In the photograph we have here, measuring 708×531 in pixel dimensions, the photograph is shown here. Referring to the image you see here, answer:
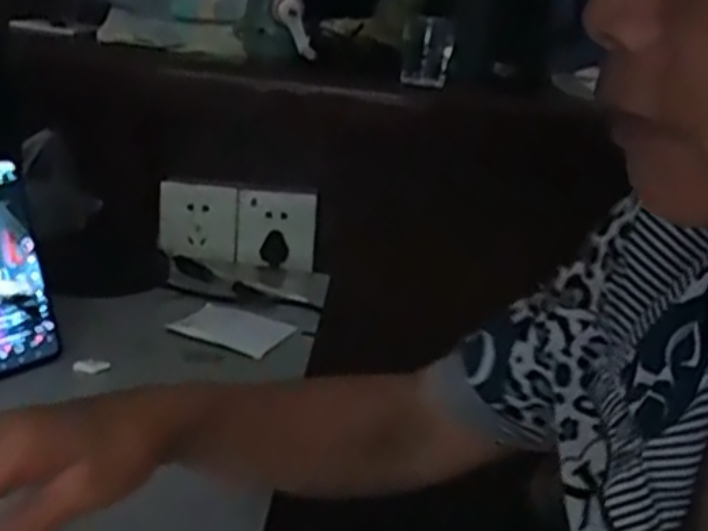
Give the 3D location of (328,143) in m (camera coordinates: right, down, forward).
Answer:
(-0.029, -0.139, 1.067)

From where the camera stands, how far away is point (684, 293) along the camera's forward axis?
0.450 meters

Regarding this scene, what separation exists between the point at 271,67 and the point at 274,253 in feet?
0.683

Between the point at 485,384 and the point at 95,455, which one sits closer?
the point at 95,455

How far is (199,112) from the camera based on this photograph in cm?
106.1

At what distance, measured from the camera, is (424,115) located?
1029 mm

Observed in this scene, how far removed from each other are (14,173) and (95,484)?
15.49 inches

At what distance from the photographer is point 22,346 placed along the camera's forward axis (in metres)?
0.729

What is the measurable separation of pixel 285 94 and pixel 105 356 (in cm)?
39.9

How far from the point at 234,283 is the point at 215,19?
369 millimetres

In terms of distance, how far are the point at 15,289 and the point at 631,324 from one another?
475 mm

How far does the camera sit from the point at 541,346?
21.36 inches

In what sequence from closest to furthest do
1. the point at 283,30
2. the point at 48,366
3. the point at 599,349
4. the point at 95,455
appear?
the point at 95,455
the point at 599,349
the point at 48,366
the point at 283,30

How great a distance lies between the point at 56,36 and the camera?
0.994 metres

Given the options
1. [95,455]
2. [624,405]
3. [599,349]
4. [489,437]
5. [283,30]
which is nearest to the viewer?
[95,455]

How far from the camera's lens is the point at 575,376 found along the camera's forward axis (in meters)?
0.529

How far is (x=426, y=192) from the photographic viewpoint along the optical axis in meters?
1.097

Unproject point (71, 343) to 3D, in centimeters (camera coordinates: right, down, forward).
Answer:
(-23.6, 6.5, 77.6)

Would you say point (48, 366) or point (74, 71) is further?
point (74, 71)

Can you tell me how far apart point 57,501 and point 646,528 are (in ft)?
0.858

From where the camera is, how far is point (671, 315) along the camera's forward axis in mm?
441

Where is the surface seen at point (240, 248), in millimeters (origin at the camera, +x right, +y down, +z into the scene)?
(-130, -19, 1065)
